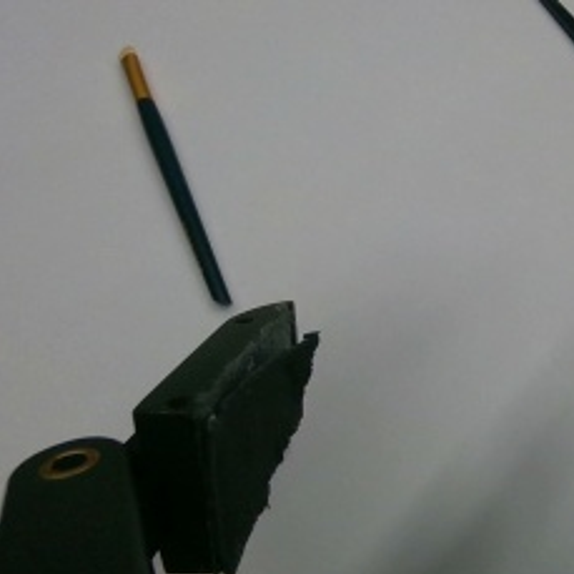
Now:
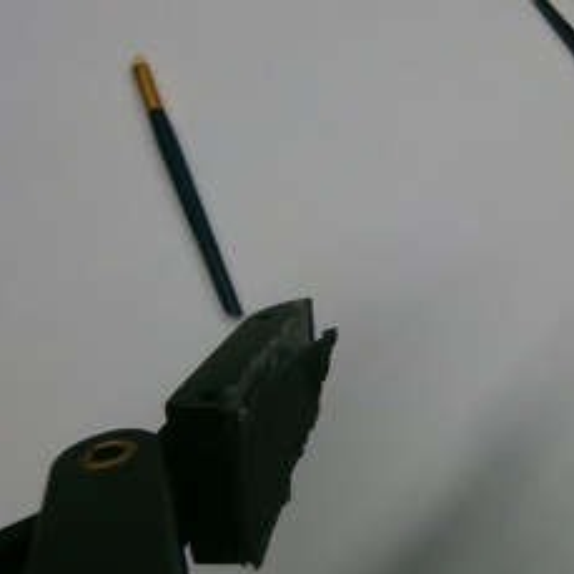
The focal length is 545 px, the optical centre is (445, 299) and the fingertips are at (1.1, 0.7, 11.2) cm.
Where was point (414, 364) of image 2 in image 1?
[409, 364]
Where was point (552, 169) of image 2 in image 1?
[551, 154]
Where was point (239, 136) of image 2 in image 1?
[230, 126]
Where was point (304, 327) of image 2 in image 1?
[285, 330]
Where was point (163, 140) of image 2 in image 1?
[152, 131]
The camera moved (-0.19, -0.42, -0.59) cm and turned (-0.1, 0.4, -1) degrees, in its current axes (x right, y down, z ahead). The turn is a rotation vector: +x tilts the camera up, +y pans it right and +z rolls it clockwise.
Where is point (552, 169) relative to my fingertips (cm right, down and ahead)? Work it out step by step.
Same point in image 1: (551, 154)
Lens distortion: small
Without the rotation = (551, 154) rotated by (0.1, -0.4, 1) degrees = (550, 155)
Parallax in y = 155 - 169 = -14 px
Pixels from centre = 155 - 299 = -144 px
Depth = (focal length * move down - pixels from centre * move ahead) / parallax = (545 * (-0.42) - (-144) * (-0.59)) / (-14) = (-228.9 - 84.96) / (-14) = -313.86 / (-14) = 22.4 cm
Right of the camera = (x - centre x) * depth / focal length = (552 - 445) * 22.4 / 545 = 4.4 cm
Down from the camera = (y - centre y) * depth / focal length = (169 - 299) * 22.4 / 545 = -5.3 cm
From the fingertips = (right, down, depth) - fingertips = (4.4, -5.3, 22.4) - (1.1, 0.7, 11.2) = (3.3, -6.0, 11.2) cm
Would the fingertips close on that exact spot? no
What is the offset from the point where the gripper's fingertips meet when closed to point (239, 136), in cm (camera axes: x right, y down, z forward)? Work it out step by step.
Same point in image 1: (230, 126)
Lens distortion: small
Without the rotation = (230, 126) rotated by (0.1, -0.4, 1) degrees = (229, 121)
Parallax in y = 121 - 136 = -15 px
Pixels from centre = 121 - 299 = -178 px
Depth = (focal length * move down - pixels from centre * move ahead) / parallax = (545 * (-0.42) - (-178) * (-0.59)) / (-15) = (-228.9 - 105.02) / (-15) = -333.92 / (-15) = 22.3 cm
Right of the camera = (x - centre x) * depth / focal length = (239 - 445) * 22.3 / 545 = -8.4 cm
Down from the camera = (y - centre y) * depth / focal length = (136 - 299) * 22.3 / 545 = -6.7 cm
From the fingertips = (right, down, depth) - fingertips = (-8.4, -6.7, 22.3) - (1.1, 0.7, 11.2) = (-9.5, -7.4, 11.1) cm
Would the fingertips close on that exact spot? no
